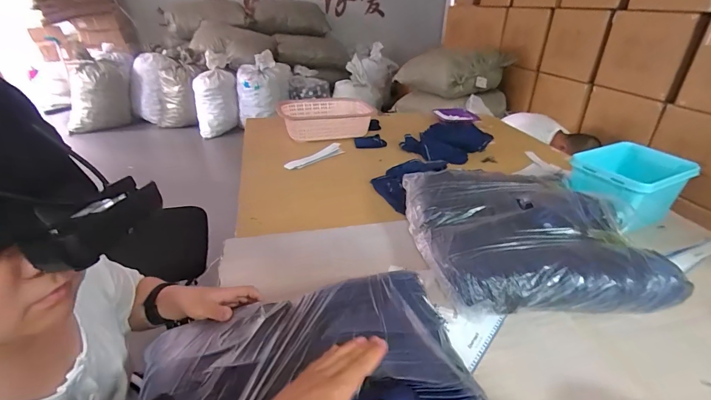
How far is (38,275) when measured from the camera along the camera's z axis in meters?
0.398

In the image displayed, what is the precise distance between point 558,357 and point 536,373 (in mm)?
54

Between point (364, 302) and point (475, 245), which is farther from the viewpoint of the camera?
point (475, 245)

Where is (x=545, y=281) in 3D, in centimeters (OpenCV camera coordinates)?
(31.7, 13.5, 60.8)

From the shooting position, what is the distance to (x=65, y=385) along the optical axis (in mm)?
435

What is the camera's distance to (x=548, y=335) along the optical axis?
0.602 meters

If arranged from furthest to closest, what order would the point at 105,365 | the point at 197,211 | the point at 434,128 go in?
the point at 197,211 > the point at 434,128 > the point at 105,365

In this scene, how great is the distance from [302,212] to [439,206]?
17.74 inches

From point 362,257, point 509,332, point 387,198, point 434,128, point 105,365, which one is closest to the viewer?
point 105,365

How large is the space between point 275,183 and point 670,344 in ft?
3.228

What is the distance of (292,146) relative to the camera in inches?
55.90

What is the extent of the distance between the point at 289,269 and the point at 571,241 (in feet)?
1.875

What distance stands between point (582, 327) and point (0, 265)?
797 mm

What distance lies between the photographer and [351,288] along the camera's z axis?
530 mm

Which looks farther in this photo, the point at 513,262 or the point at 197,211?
the point at 197,211

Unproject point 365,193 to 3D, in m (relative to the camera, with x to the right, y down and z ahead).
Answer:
(0.032, -0.021, 1.124)

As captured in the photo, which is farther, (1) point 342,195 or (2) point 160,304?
(1) point 342,195

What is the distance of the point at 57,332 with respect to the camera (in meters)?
0.430

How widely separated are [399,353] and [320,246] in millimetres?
428

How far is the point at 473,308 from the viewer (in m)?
0.609

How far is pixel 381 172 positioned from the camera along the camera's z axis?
1.145 m

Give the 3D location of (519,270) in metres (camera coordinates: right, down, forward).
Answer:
(0.273, 0.117, 0.611)

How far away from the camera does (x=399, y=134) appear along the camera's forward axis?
1699 mm
